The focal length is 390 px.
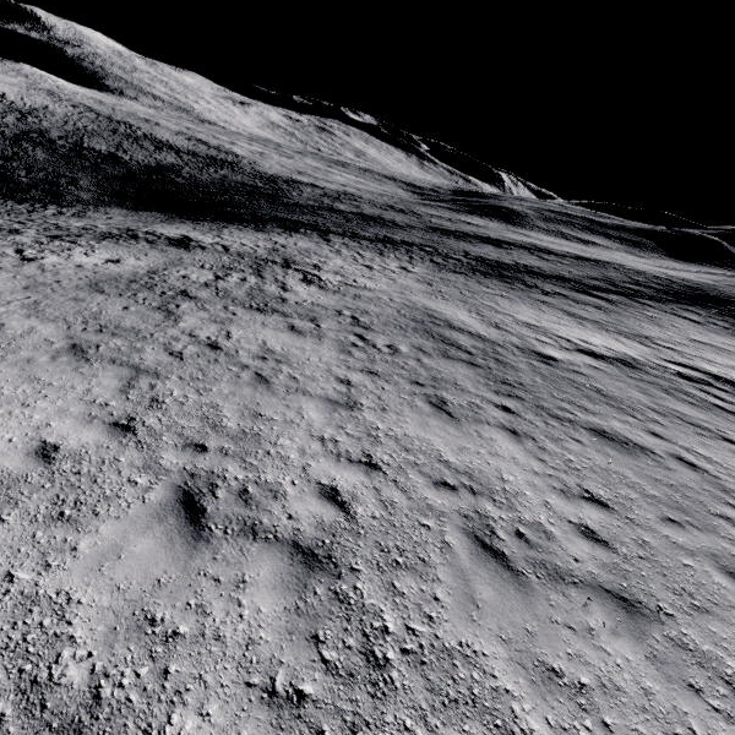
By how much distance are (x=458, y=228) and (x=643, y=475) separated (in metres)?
55.8

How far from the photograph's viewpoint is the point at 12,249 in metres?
17.6

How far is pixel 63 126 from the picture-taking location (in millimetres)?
75160

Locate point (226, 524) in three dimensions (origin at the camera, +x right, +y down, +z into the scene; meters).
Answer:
(-1.82, 2.03, 5.03)

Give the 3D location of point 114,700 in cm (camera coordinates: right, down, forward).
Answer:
(-208, 273, 317)

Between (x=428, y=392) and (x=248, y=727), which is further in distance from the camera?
(x=428, y=392)

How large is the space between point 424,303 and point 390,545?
1612 centimetres

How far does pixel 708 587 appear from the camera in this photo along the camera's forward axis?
18.2ft

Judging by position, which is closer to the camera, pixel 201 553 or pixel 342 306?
pixel 201 553

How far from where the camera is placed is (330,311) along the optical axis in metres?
15.6

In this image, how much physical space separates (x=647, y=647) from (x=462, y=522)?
2.48 metres

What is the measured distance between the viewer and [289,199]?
61.2 m

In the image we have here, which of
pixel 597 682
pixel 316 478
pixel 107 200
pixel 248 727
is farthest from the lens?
pixel 107 200

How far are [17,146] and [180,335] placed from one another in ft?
255

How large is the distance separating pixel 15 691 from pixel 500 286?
29544mm

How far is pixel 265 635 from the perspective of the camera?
12.7ft

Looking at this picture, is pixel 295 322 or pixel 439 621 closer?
pixel 439 621

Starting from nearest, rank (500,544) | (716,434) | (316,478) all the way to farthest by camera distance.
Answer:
(500,544) < (316,478) < (716,434)

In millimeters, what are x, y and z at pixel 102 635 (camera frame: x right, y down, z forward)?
(-2457, 2481, 3595)

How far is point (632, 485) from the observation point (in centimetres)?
769

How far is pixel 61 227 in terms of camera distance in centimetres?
2868

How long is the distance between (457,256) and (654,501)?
33.1 meters

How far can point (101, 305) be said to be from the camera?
11.9 m
